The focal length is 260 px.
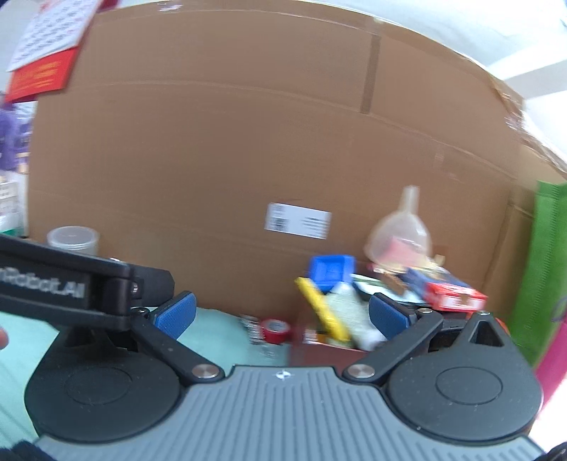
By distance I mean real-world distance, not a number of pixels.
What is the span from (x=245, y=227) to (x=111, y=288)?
0.318 metres

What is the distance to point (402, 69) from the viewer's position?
31.6 centimetres

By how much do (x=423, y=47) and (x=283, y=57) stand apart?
23.5 centimetres

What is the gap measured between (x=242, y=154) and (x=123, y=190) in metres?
0.204

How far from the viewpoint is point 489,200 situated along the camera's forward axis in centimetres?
36.8

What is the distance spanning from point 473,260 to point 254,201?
40.1 cm

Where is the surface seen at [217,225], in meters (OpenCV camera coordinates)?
(-0.103, -0.021, 0.375)

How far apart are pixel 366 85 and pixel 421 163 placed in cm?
14.3

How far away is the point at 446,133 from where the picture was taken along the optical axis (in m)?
0.340

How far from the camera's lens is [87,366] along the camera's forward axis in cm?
4.9

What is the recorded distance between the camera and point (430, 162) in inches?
13.89

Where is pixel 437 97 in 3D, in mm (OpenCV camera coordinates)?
(237, -225, 325)

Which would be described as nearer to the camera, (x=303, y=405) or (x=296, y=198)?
(x=303, y=405)

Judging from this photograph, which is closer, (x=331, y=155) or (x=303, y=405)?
(x=303, y=405)

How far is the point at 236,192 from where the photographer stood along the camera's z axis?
0.364 meters

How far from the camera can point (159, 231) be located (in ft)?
1.236

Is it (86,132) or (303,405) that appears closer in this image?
(303,405)

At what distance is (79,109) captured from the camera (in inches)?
12.30

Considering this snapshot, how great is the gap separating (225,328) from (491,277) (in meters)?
0.502

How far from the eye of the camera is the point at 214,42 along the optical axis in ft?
1.007

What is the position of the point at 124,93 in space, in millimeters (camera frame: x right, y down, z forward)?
(-258, -231, 310)
